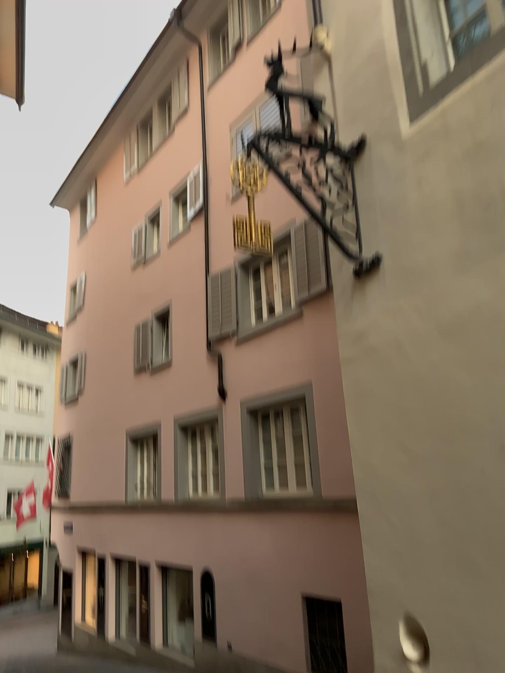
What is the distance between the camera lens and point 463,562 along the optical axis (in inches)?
116

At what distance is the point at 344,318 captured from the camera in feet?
13.2

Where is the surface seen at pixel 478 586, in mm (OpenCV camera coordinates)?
(1138, 1273, 2844)

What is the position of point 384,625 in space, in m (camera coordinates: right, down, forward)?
(0.80, 1.79, 3.46)

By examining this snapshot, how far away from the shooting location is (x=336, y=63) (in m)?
4.27

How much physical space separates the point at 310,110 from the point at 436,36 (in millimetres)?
913

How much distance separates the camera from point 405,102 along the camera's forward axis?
141 inches

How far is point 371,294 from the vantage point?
3793mm

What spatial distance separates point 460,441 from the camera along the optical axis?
302 centimetres

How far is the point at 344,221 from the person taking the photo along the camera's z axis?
4.06m

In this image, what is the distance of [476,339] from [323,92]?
93.2 inches

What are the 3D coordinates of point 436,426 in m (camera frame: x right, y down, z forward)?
(1.03, 0.52, 3.17)

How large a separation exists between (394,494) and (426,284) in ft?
4.25

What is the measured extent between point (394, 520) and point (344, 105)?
115 inches

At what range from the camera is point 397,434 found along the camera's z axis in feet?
11.4

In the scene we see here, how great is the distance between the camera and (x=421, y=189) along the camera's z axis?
133 inches
